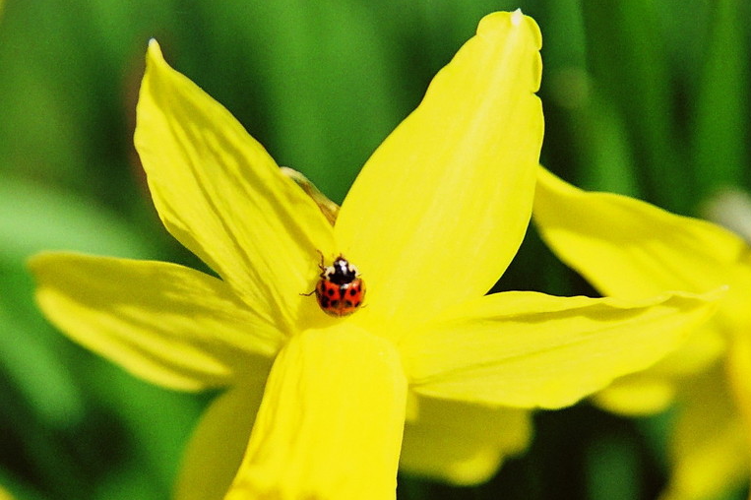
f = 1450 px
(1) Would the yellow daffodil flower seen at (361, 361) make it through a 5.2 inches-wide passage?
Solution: Yes.
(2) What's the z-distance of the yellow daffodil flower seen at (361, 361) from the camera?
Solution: Approximately 6.6 inches.
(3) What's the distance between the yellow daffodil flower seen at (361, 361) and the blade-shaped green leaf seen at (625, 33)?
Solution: Approximately 2.0 inches.
